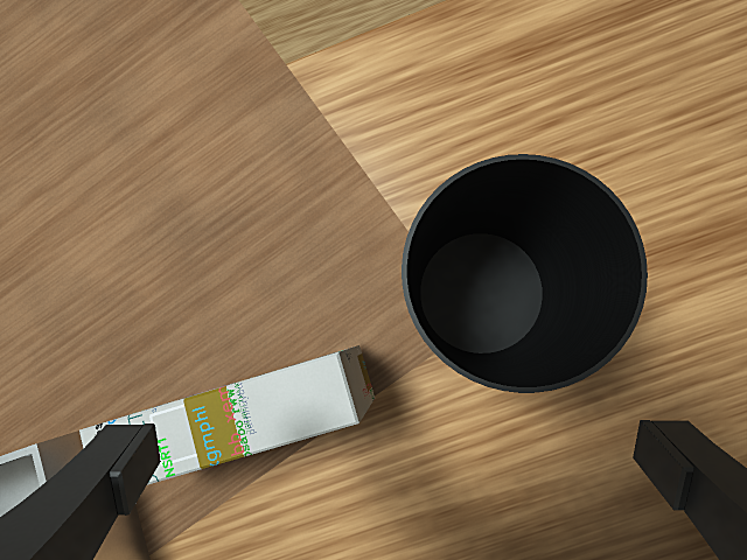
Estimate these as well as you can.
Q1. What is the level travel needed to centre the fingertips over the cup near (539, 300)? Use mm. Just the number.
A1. 45

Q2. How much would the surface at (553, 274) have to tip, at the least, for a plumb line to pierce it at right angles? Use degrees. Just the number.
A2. 86

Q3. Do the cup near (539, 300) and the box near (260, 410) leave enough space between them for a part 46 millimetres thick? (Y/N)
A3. N

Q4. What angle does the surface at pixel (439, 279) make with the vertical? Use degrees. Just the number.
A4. 90

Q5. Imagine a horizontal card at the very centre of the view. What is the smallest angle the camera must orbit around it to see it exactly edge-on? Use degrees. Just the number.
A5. 83

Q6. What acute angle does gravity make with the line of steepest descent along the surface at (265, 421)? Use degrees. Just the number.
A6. 90

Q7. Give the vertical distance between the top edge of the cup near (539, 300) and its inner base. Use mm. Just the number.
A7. 83

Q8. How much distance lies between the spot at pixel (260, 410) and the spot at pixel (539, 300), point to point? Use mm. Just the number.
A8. 115

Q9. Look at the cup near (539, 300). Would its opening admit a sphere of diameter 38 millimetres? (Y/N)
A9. Y

